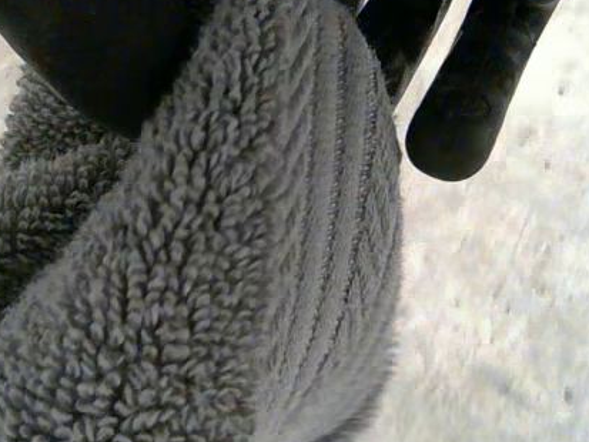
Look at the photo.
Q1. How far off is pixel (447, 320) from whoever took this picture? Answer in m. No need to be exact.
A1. Around 0.62 m.

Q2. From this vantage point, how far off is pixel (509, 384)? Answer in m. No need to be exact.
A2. 0.59 m or so.

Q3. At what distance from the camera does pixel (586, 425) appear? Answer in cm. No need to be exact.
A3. I'd say 58 cm.

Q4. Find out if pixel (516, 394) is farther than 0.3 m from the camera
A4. yes

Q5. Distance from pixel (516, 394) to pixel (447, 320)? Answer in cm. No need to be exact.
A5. 10 cm

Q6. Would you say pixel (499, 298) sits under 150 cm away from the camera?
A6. yes

